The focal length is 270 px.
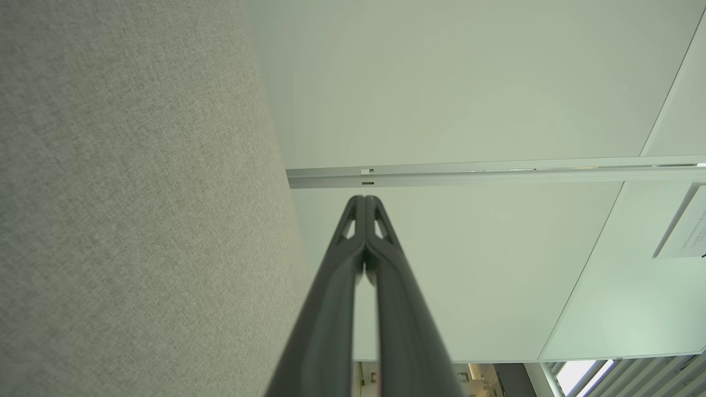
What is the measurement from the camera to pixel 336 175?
78.5 centimetres

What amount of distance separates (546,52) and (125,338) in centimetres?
78.3

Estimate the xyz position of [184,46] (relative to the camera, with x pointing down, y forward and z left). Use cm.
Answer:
(-10.8, 20.2, 13.1)

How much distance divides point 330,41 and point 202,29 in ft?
1.387

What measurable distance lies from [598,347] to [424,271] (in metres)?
0.896

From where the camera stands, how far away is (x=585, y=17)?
52.0cm

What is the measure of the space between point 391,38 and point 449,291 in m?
0.882

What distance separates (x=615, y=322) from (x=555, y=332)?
0.740 feet

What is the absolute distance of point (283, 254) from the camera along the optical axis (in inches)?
15.66

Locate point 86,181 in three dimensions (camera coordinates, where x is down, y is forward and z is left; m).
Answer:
(-0.003, 0.129, 0.136)

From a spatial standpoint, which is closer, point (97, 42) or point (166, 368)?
point (97, 42)

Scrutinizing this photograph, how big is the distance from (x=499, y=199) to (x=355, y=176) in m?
0.425

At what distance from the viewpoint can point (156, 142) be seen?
173mm

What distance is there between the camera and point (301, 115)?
68.8cm

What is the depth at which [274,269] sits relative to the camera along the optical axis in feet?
1.166

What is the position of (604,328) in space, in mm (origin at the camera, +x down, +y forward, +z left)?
(578, 1031, -1012)

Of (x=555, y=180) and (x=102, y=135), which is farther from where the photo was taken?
(x=555, y=180)

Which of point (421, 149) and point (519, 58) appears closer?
point (519, 58)

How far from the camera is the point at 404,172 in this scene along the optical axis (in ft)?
2.486

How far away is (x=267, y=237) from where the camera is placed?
342 millimetres

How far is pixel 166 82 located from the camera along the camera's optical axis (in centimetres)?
18.3

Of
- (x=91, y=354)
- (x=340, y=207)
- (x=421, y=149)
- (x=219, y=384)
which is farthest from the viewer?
(x=340, y=207)

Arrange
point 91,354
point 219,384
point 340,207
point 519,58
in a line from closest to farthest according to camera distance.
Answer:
point 91,354 < point 219,384 < point 519,58 < point 340,207
